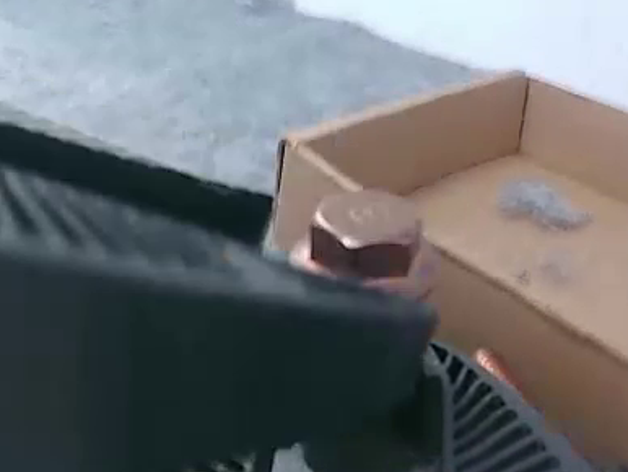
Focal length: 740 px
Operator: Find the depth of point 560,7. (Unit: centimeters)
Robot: 37.8 cm
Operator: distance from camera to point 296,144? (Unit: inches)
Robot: 9.1 in
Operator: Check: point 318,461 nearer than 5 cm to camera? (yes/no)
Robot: no
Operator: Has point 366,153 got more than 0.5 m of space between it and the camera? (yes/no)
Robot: no
